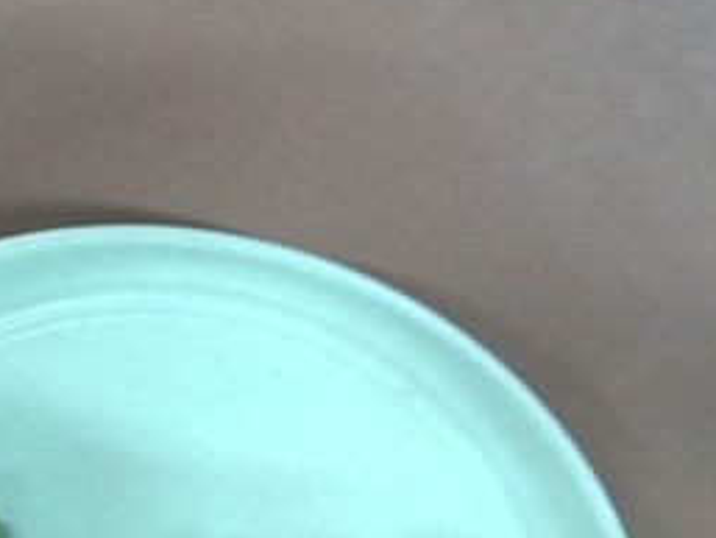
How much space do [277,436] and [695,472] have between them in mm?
90

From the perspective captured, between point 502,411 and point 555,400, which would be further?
point 555,400

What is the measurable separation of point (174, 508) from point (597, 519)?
8.4cm

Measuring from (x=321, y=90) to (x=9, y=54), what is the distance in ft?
0.20

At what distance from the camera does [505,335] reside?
224 millimetres

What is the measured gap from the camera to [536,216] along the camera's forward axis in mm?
220

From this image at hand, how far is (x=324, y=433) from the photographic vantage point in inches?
8.58

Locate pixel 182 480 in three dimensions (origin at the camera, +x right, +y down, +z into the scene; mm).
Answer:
(-36, 43, 218)

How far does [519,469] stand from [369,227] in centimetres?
5.6

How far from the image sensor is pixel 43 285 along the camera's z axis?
0.655 ft

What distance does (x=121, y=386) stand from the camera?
0.697 ft

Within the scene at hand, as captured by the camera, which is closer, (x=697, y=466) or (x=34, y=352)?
(x=34, y=352)

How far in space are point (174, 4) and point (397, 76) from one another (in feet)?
0.15

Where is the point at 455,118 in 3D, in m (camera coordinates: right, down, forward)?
(0.019, -0.030, 0.215)

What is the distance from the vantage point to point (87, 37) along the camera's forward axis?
8.10 inches

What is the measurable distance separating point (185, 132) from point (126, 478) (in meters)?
0.07

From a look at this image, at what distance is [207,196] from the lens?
214mm

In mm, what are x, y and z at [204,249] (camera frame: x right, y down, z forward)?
(-27, -3, 190)

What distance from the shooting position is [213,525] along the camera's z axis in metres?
0.22

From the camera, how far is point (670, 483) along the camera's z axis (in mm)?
234

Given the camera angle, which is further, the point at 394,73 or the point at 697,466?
the point at 697,466
